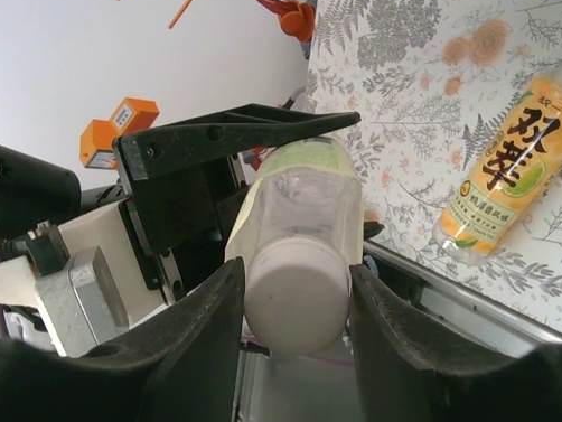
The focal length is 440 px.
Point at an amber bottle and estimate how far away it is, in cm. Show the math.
Pixel: (506, 166)
Edges: (501, 126), (556, 171)
Span in pixels = √((556 − 501)² + (171 − 126)²) = 71 px
Physical span ≈ 5.7 cm
Distance = focal length × physical span / span in pixels = 440 × 5.7 / 71 = 35.3 cm
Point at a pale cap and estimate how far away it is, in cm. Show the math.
Pixel: (297, 303)
Edges: (297, 236), (297, 353)
Span in pixels = 353 − 236 = 117 px
Physical span ≈ 3.6 cm
Distance = focal length × physical span / span in pixels = 440 × 3.6 / 117 = 13.5 cm
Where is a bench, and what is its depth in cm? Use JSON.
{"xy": [411, 115], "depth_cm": 54.9}
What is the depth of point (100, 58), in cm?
66.1
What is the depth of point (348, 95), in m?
0.66
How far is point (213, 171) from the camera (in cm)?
26.3
